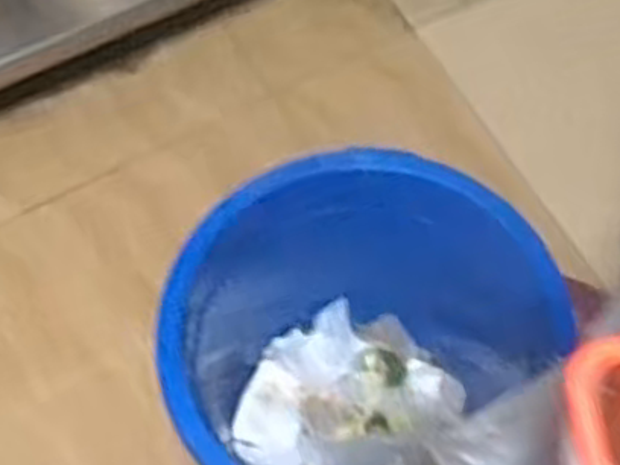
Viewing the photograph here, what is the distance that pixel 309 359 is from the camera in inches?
55.97

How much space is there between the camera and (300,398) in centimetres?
138.5

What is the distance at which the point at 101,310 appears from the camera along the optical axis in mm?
1673

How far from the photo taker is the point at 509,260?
115.0 centimetres

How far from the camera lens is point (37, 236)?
1742 mm

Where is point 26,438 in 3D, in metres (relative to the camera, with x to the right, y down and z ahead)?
(-0.422, 0.309, 1.553)

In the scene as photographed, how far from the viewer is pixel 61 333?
5.412 feet

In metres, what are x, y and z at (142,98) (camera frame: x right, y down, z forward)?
(-0.288, -0.226, 1.858)

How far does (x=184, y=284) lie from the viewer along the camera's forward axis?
1.10 meters

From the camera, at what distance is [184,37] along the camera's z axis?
6.215 feet

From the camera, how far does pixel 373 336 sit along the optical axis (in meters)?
1.51

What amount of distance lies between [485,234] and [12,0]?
97.2 centimetres

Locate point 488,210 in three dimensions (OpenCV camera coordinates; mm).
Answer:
(197, -22, 1163)
